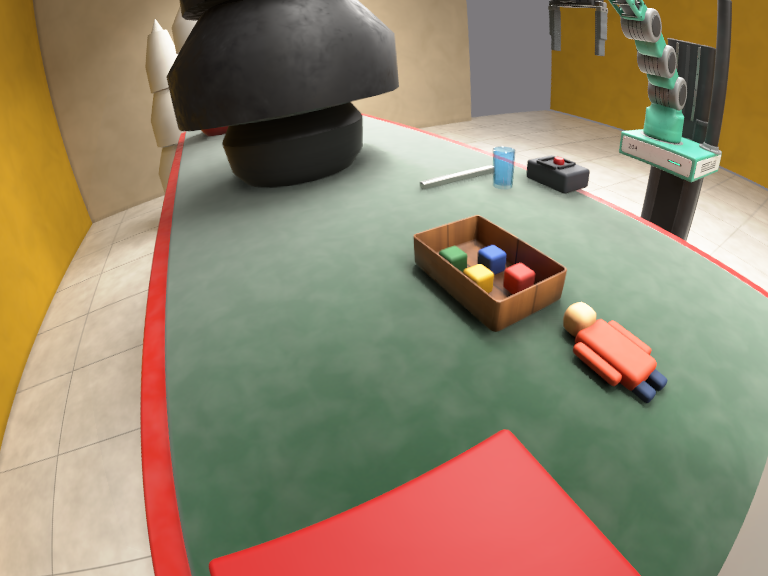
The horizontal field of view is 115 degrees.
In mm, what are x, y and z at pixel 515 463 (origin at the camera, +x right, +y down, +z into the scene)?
(69, 92, 178)

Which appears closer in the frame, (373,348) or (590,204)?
(373,348)

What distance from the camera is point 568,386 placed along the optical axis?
1.232ft

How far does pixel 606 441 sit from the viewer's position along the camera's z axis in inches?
12.29

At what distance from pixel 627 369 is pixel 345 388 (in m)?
0.314

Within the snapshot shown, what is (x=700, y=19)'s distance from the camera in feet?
9.513

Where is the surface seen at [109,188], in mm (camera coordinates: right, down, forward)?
(-3180, -1153, 3523)

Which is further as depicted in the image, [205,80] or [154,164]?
[154,164]

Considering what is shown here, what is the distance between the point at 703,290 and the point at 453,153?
0.793 m

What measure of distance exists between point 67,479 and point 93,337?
1024 mm

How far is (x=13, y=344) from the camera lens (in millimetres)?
1591

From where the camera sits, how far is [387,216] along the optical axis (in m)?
0.749

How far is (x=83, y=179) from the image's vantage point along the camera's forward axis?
10.836ft

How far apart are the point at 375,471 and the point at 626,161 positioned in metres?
4.575

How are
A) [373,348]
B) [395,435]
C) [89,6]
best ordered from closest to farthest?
1. [395,435]
2. [373,348]
3. [89,6]

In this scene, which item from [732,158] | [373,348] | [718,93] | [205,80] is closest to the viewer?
[373,348]

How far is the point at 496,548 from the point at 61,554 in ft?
5.511

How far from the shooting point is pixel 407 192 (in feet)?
2.771

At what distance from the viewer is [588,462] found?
0.979 feet

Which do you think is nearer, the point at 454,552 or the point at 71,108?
the point at 454,552

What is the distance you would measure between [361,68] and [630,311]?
716 mm

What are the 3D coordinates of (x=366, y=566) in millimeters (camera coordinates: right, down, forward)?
(-8, 127, 142)

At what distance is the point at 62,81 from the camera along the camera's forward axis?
2.640 meters
